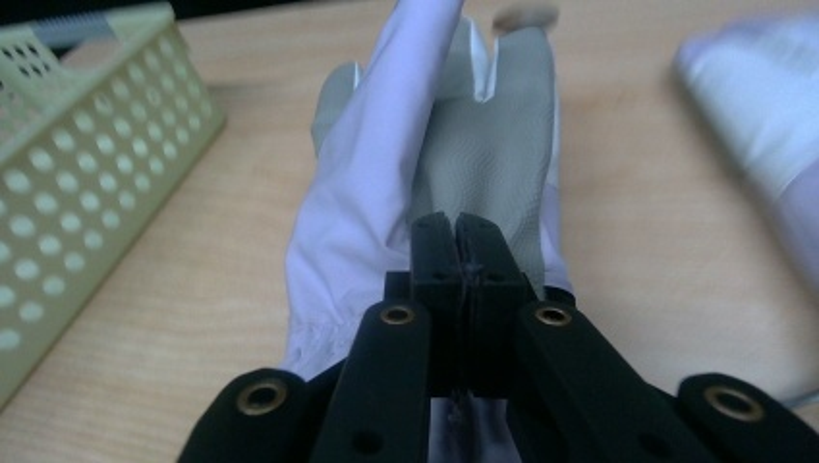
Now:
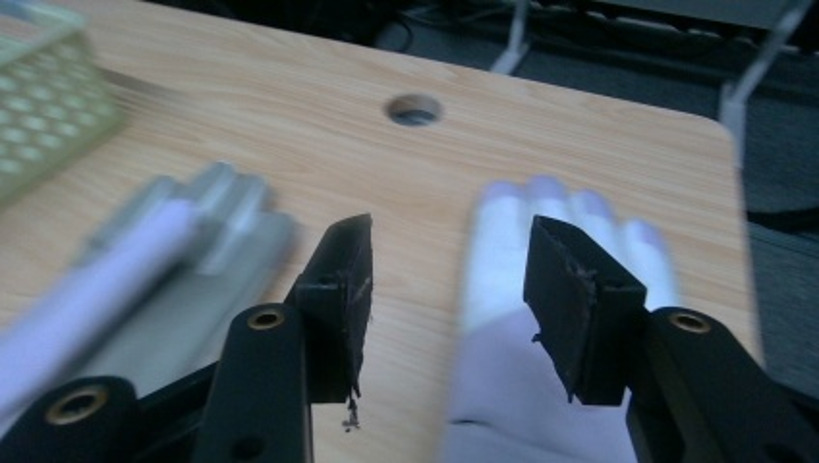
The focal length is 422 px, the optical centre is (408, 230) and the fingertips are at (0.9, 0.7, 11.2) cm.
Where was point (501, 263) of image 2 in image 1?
[781, 96]
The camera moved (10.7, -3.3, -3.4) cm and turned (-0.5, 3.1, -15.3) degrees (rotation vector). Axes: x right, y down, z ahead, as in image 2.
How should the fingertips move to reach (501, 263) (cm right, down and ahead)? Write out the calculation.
Same point in image 1: (781, 96)
Lens distortion: small
Without the rotation = (781, 96) rotated by (0.5, -3.1, 15.3) degrees = (764, 194)
Shift in x = 764 - 501 = 263 px
Pixels from centre = 764 - 408 = 356 px
Depth = (focal length × move right - pixels from centre × move ahead) / shift = (422 × 10.7 - 356 × (-3.4)) / 263 = (4515.4 - (-1210.4)) / 263 = 5725.8 / 263 = 21.8 cm
Right of the camera = (x - centre x) × depth / focal length = (501 - 408) × 21.8 / 422 = 4.8 cm
Down from the camera = (y - centre y) × depth / focal length = (263 - 230) × 21.8 / 422 = 1.7 cm
Offset = (right, down, depth) - fingertips = (4.8, 1.7, 21.8) - (0.9, 0.7, 11.2) = (3.9, 1.0, 10.6) cm
Between the fingers? no
